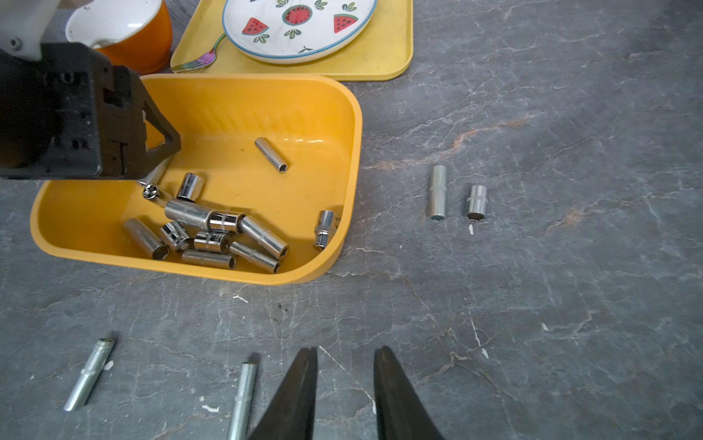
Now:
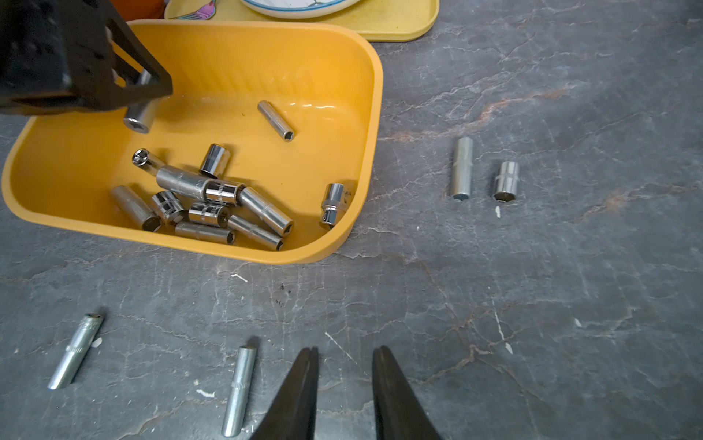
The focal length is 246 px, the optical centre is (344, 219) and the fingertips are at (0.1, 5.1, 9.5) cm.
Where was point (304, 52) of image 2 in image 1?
[294, 97]
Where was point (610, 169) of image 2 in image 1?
[567, 188]
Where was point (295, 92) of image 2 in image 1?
[288, 129]
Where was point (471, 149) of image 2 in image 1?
[445, 175]
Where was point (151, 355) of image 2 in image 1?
[159, 375]
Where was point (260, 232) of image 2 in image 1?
[259, 256]
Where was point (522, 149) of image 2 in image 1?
[490, 172]
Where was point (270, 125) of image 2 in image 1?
[266, 159]
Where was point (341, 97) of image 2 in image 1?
[328, 133]
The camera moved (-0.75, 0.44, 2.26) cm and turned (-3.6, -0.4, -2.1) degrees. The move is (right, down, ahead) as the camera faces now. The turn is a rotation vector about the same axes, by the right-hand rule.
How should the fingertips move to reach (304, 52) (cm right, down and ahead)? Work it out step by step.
Match in image 1: (294, 97)
Lens distortion: small, but non-square pixels can throw off triangulation
Depth: about 19.0 cm
Right of the camera: about -3.1 cm
Down from the camera: about -12.0 cm
Offset = (right, down, depth) - fingertips = (-3.1, -12.0, 19.0) - (0.1, 5.1, 9.5) = (-3.2, -17.1, 9.5) cm
Would the fingertips close on that exact spot? no
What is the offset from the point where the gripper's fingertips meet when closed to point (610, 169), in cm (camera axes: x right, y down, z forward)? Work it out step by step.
Match in image 1: (567, 188)
Lens distortion: small
Without the rotation = (567, 188) rotated by (3.6, 0.4, 2.1) degrees = (573, 180)
Disparity in x = 573 - 610 = -37 px
Pixels from centre = 573 - 344 = 229 px
Depth = (focal length * move right - pixels from centre * move ahead) / disparity = (246 * (-0.75) - 229 * 2.26) / (-37) = (-184.5 - 517.54) / (-37) = -702.04 / (-37) = 19.0 cm
Right of the camera: about 20.7 cm
Down from the camera: about -3.6 cm
Offset = (right, down, depth) - fingertips = (20.7, -3.6, 19.0) - (0.1, 5.1, 9.5) = (20.6, -8.7, 9.5) cm
Would the fingertips close on that exact spot? no
